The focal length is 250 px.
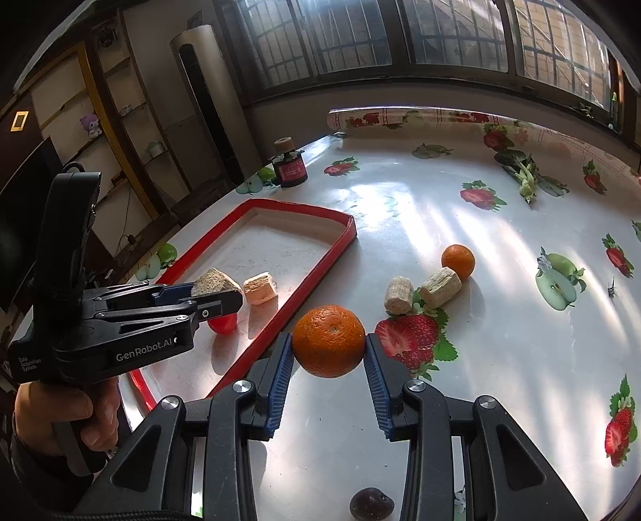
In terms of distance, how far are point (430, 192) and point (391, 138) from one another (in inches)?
11.06

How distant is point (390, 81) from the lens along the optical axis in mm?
998

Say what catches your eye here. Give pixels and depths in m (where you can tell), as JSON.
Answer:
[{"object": "orange", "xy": [329, 341], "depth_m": 0.107}, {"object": "dark plum", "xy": [371, 506]}]

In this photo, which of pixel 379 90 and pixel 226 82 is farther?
pixel 226 82

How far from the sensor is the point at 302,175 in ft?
1.440

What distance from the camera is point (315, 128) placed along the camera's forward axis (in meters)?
1.541

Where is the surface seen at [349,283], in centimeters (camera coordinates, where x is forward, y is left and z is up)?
(25.3, -2.3, -0.8)

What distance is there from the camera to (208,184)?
1.548 meters

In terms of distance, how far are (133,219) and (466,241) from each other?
2.267m

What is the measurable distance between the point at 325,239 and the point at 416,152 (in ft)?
1.037

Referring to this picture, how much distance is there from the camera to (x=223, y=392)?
0.070 metres

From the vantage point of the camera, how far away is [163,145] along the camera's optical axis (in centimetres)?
144.4

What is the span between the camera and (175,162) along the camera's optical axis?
5.167ft

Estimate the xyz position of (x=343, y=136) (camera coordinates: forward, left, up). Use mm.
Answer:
(581, -43, 372)

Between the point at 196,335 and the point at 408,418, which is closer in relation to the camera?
the point at 408,418

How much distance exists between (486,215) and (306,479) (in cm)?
35.4

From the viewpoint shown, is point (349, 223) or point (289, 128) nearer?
point (349, 223)

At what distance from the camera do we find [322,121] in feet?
4.813
